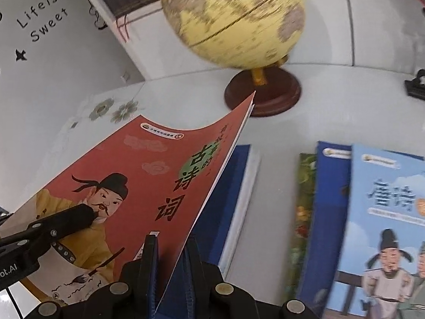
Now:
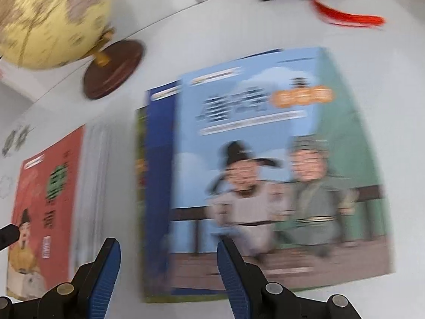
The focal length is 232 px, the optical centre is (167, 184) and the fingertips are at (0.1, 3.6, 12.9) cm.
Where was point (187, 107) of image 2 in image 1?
[359, 179]
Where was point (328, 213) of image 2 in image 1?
out of view
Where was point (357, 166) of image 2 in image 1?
out of view
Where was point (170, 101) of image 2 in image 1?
[340, 163]
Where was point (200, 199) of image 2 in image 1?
[360, 270]
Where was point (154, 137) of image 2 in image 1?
[326, 194]
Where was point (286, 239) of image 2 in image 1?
[401, 316]
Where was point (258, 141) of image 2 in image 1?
[403, 235]
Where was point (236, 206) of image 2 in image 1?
[381, 282]
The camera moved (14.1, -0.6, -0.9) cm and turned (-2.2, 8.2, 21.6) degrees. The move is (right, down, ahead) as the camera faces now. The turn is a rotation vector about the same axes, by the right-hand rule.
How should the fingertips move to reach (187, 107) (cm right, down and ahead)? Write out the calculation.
In image 1: (359, 179)
Lens distortion: too large to triangulate
Depth by eye ≈ 22.1 cm
Right of the camera ≈ 2.0 cm
Down from the camera ≈ -7.7 cm
Offset = (right, down, depth) − fingertips = (2.0, -7.7, 22.1) − (0.1, 3.6, 12.9) = (1.9, -11.3, 9.2) cm
Would the fingertips close on that exact spot? no
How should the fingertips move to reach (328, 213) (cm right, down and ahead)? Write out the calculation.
In image 1: out of view, so can't triangulate
Depth by eye ≈ 12.9 cm
Right of the camera ≈ 11.0 cm
Down from the camera ≈ 2.0 cm
Offset = (right, down, depth) − fingertips = (11.0, 2.0, 12.9) − (0.1, 3.6, 12.9) = (10.9, -1.6, 0.0) cm
Would the fingertips close on that exact spot? no
